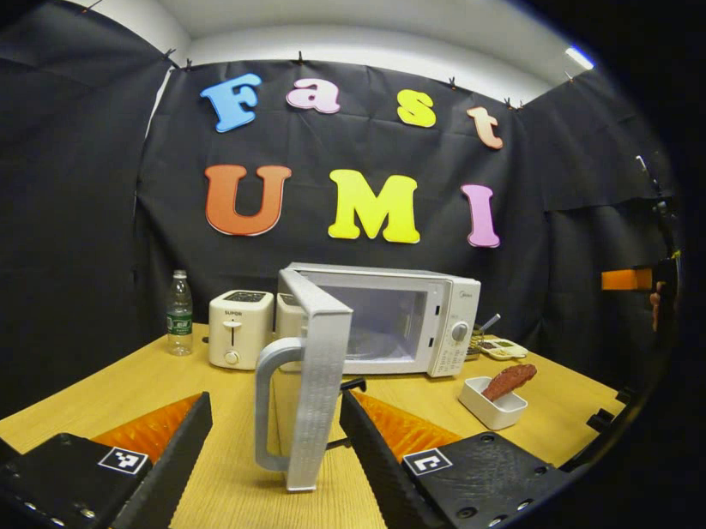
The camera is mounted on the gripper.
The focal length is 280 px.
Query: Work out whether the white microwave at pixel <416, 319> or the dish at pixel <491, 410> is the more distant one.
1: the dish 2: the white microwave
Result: 2
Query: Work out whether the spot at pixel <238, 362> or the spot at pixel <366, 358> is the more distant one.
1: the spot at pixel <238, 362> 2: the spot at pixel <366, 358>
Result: 2
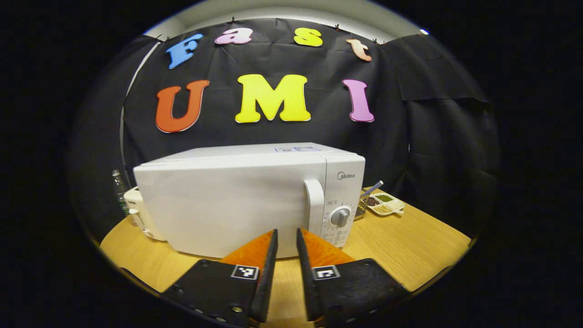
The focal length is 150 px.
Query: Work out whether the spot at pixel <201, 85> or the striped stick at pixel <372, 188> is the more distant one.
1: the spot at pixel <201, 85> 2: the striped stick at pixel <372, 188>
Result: 1
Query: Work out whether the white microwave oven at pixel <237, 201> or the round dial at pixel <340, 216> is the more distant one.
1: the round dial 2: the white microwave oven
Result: 1
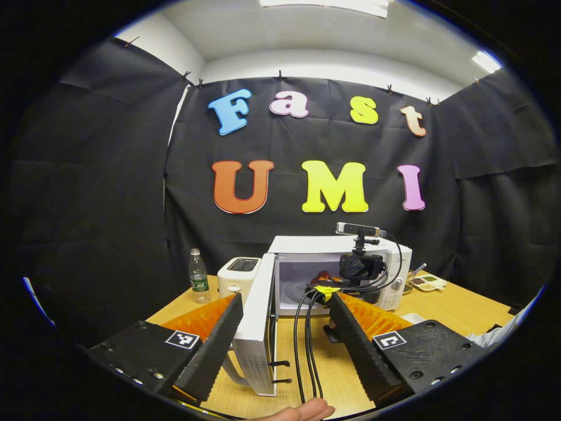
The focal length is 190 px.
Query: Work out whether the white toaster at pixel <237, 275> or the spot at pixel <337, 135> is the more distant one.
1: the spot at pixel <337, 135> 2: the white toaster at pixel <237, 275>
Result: 1
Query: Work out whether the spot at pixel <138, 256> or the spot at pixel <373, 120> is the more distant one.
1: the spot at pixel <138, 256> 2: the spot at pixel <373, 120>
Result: 2
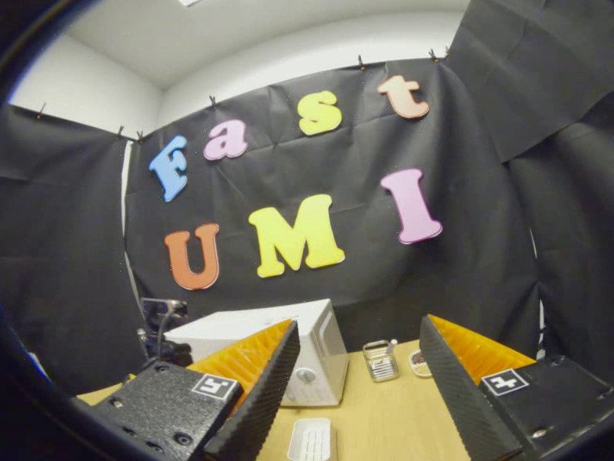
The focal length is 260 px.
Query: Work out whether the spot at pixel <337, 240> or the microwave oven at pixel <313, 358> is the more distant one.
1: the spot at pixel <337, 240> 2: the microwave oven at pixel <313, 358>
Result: 1
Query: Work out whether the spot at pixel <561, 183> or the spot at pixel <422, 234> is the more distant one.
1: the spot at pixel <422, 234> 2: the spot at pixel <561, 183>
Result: 1
